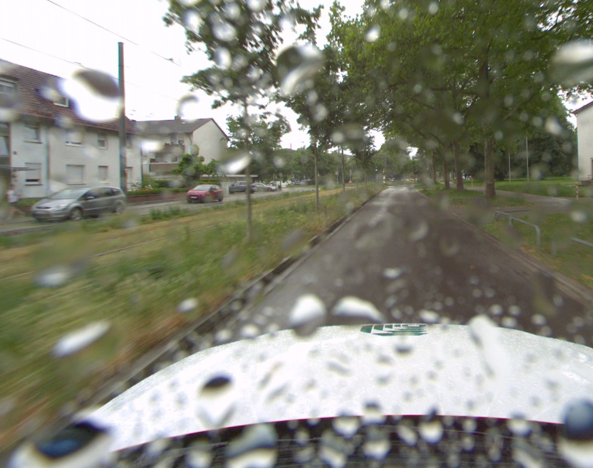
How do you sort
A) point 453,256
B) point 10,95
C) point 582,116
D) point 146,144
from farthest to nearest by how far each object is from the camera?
1. point 146,144
2. point 582,116
3. point 10,95
4. point 453,256

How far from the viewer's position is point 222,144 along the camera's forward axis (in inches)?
2801

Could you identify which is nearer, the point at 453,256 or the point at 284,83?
the point at 453,256

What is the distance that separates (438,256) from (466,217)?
7.10 meters

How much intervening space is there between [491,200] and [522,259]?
13560mm

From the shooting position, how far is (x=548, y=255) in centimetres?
628

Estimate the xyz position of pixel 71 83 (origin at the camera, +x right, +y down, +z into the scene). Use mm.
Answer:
(-19592, -13647, 39920)

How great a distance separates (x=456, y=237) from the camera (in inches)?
370

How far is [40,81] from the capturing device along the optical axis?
35.7m

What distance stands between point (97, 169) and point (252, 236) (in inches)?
1276

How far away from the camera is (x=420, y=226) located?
11.7m

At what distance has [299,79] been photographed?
26.5 ft

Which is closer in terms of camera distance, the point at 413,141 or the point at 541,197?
the point at 541,197

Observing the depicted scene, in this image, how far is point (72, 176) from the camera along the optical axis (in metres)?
34.7

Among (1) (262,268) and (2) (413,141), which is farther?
(2) (413,141)

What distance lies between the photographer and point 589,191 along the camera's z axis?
2025 centimetres

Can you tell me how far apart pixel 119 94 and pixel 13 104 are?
5.91 m

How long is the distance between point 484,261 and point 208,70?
5753mm

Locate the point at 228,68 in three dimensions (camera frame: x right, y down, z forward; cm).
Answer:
(-115, -292, 723)

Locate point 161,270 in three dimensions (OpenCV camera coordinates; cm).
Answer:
(-164, 43, 583)

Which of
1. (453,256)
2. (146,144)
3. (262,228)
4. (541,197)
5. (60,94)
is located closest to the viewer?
(453,256)

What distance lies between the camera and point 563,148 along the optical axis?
5597 centimetres

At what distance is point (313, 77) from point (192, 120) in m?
62.4
